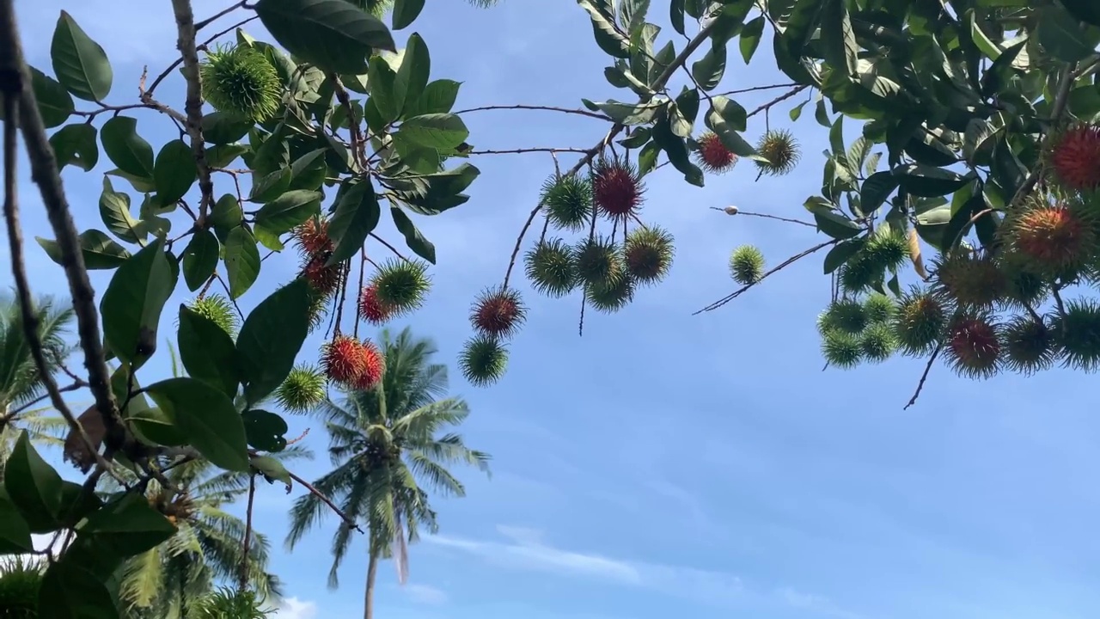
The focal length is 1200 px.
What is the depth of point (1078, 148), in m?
0.724
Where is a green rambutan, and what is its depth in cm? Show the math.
Position in the image: (241, 82)
Endpoints: (204, 58), (278, 108)
Size in pixels = √((278 − 204)² + (108 − 58)²) = 89 px
Real size ≈ 5.6 cm
Depth = focal length × real size / size in pixels = 1200 × 5.6 / 89 = 75.5 cm
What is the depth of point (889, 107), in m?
0.907
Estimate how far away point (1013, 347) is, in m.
0.893
